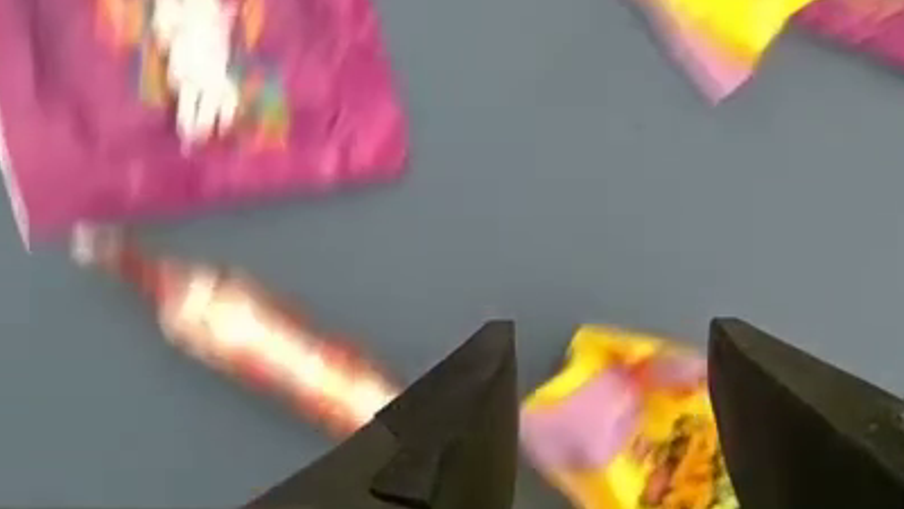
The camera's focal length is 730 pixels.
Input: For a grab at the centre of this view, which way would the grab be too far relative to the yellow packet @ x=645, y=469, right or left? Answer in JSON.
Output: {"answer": "left"}
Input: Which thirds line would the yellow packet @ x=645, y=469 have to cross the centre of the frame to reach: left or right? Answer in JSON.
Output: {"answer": "left"}
